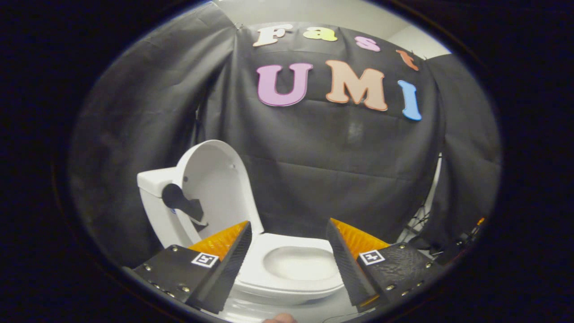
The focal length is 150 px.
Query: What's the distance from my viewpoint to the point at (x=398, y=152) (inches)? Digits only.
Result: 25.2
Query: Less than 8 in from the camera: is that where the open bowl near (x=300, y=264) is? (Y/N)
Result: N
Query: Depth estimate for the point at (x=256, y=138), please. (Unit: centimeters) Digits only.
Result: 71.5
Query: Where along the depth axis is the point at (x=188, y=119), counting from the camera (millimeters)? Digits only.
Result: 650
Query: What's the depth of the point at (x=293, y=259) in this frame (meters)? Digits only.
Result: 0.418
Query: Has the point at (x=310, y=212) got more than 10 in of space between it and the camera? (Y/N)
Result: Y
